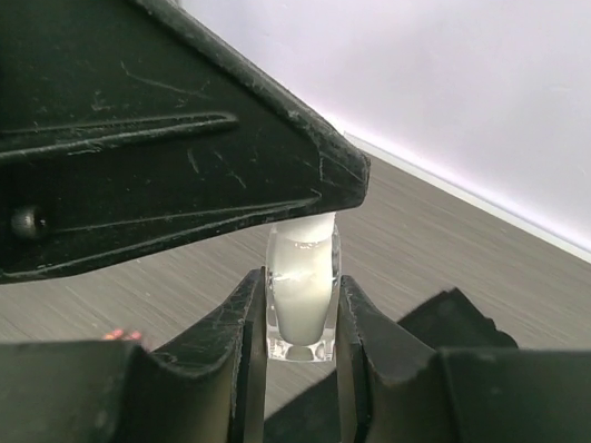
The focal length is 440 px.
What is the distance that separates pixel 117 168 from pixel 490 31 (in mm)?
595

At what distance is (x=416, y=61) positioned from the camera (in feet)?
2.107

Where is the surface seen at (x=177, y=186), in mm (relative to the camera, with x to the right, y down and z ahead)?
(-25, -7, 95)

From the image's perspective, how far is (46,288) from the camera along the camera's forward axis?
0.585 metres

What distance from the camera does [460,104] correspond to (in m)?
0.644

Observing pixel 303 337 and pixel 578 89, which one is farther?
pixel 578 89

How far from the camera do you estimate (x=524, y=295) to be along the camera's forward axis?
0.604 m

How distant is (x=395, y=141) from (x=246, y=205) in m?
0.701

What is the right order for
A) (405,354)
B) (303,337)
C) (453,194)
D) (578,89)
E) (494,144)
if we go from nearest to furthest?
1. (405,354)
2. (303,337)
3. (578,89)
4. (494,144)
5. (453,194)

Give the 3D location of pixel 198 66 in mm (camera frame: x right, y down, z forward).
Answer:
(-19, -30, 86)

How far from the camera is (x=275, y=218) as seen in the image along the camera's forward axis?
10.4 cm

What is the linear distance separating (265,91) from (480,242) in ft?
2.103

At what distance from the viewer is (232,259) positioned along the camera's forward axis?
62.2 cm

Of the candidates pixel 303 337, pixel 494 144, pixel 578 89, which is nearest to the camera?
pixel 303 337

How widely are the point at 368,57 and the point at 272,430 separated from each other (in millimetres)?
550

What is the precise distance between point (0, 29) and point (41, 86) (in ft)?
0.033

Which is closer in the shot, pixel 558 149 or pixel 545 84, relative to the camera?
pixel 545 84

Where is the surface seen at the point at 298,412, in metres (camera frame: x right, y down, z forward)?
(0.004, 0.219, 0.494)

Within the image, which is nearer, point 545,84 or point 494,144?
point 545,84

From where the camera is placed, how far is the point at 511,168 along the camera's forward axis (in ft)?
2.169

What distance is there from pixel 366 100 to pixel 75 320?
0.552 m

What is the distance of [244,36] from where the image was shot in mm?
809

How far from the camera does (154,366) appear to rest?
4.0cm
